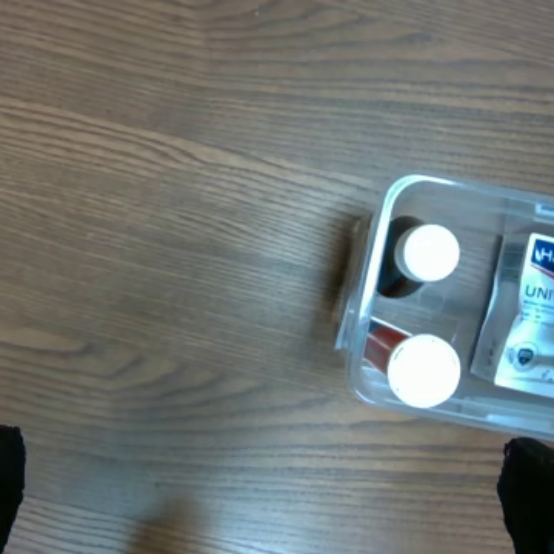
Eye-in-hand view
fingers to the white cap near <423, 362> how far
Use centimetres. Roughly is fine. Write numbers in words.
fifteen centimetres
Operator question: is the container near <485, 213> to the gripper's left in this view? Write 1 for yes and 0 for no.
0
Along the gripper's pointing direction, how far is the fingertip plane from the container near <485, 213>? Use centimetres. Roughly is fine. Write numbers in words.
twenty-two centimetres
